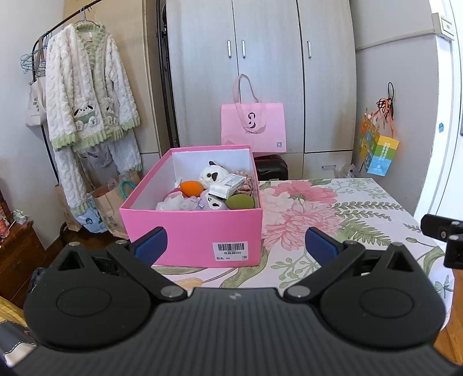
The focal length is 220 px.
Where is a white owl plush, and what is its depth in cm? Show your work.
Location: (214, 173)
Endpoints: (199, 182), (221, 166)
Apparent span = sqrt((221 - 199)^2 + (182 - 166)^2) = 27 px
Actual span ≈ 6.1 cm
Depth = focal length * actual span / apparent span = 220 * 6.1 / 27 = 49.7 cm
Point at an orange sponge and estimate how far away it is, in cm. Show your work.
Location: (190, 188)
Endpoints: (180, 188), (204, 188)
Apparent span = 204 - 180 = 24 px
Actual span ≈ 5.1 cm
Depth = focal length * actual span / apparent span = 220 * 5.1 / 24 = 46.8 cm
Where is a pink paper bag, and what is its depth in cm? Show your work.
Location: (256, 124)
Endpoints: (221, 114), (284, 114)
Apparent span = 284 - 221 = 63 px
Actual span ≈ 31.1 cm
Depth = focal length * actual span / apparent span = 220 * 31.1 / 63 = 108.6 cm
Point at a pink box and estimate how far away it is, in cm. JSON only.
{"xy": [193, 232], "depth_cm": 28.8}
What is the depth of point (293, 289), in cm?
6.2
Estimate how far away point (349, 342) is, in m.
0.037
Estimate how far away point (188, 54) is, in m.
0.971
